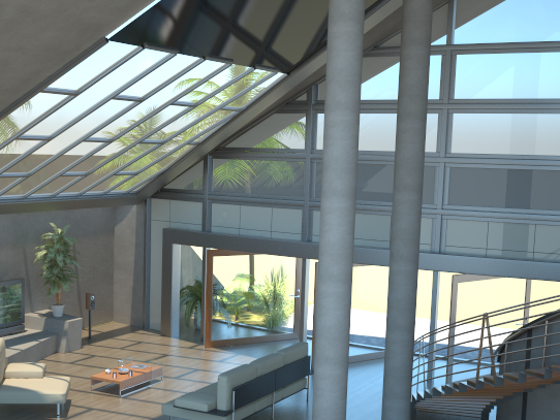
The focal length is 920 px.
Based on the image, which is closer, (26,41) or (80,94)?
(26,41)

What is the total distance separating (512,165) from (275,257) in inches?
216

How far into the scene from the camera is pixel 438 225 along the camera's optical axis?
15926 mm

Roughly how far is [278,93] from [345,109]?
6452 millimetres

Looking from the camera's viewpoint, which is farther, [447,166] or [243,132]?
[243,132]

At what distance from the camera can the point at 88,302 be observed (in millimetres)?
18265

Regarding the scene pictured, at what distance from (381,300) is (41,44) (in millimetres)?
9264

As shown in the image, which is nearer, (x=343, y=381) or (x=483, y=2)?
(x=343, y=381)

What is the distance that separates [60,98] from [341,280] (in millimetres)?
4826

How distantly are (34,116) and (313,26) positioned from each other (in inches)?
172

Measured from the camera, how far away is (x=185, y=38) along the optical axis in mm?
12192

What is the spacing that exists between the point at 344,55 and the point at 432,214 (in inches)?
262

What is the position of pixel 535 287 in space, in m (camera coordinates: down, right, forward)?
(2.38, 7.77, 28.46)

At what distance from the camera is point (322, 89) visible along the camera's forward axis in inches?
667

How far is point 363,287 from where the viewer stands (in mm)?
17322

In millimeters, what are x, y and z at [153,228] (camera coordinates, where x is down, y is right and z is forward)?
(397, -2719, 19574)

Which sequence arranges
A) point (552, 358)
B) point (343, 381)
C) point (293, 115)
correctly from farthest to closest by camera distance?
point (293, 115)
point (552, 358)
point (343, 381)

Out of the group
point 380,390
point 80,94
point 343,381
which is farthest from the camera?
point 380,390

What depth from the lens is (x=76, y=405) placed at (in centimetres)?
1368

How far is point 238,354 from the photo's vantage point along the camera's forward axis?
57.8 ft

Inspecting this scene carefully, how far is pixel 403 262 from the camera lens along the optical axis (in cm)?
1207

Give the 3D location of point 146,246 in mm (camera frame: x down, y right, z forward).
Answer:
(778, -2889, 19648)

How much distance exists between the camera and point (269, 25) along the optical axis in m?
13.1
